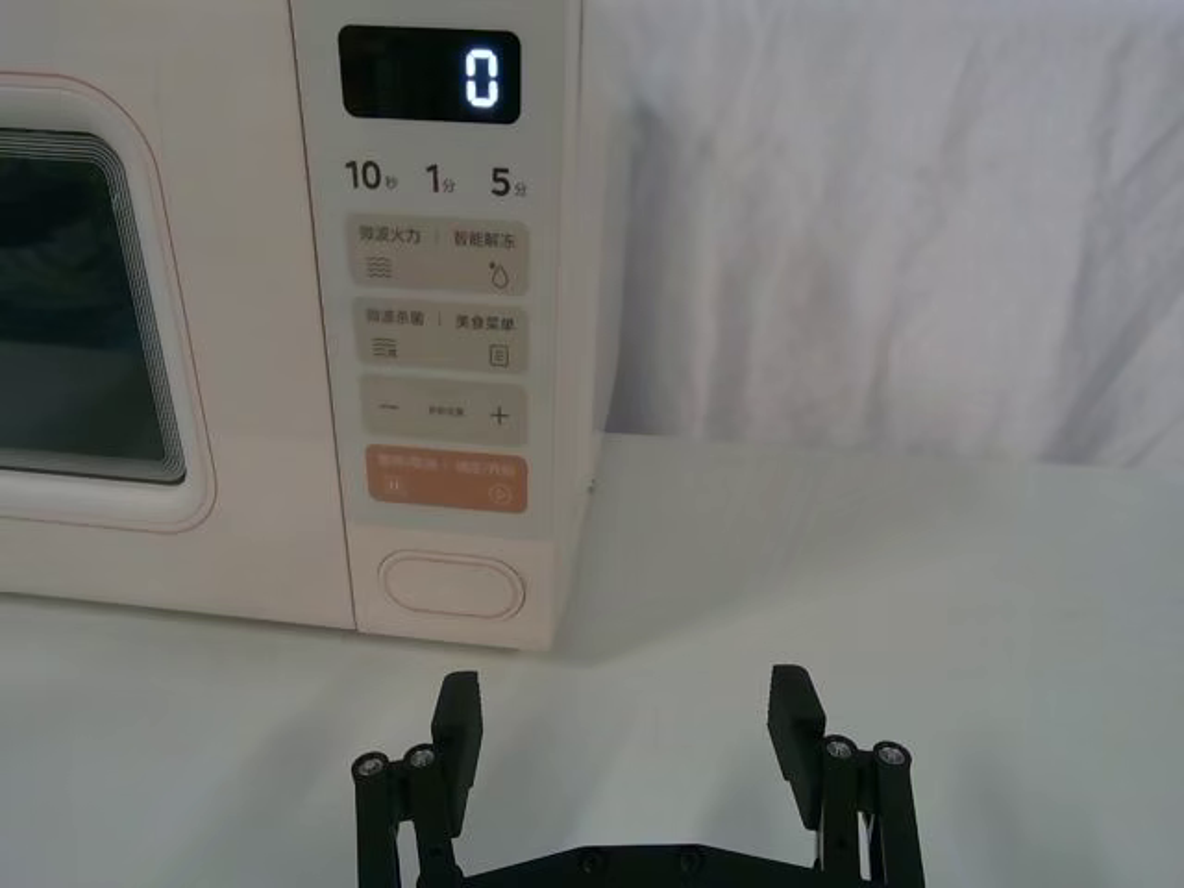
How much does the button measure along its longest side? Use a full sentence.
The longest side of the button is approximately 5.6 cm.
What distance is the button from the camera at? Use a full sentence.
The distance from the camera to the button is 28.0 cm.
